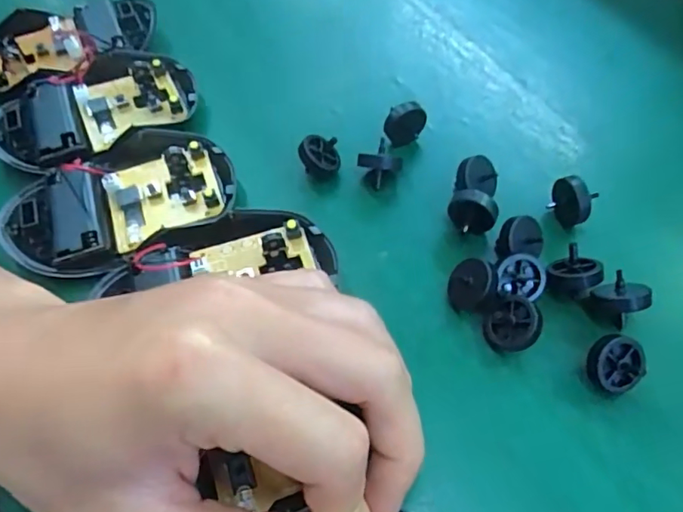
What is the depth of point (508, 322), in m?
0.190
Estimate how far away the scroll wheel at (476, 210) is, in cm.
21.2
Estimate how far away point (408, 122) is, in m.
0.241
